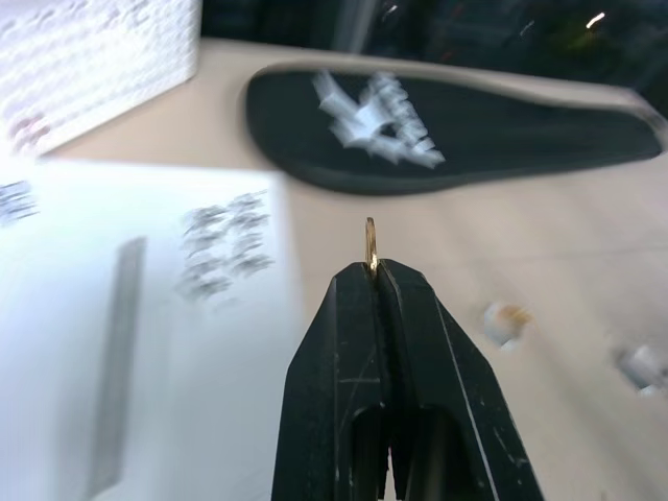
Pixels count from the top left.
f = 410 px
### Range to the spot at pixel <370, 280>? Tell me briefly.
0.086 metres or so.

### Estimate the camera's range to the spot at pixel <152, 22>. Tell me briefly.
Roughly 0.372 metres from the viewpoint.

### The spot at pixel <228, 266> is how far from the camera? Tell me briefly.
0.314 metres, roughly.

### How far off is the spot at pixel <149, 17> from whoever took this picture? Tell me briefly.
0.368 metres from the camera.

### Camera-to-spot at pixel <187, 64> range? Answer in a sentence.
It's about 0.441 metres away.

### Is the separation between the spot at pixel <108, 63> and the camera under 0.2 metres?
No

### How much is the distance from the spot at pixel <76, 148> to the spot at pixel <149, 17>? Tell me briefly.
Roughly 0.136 metres.

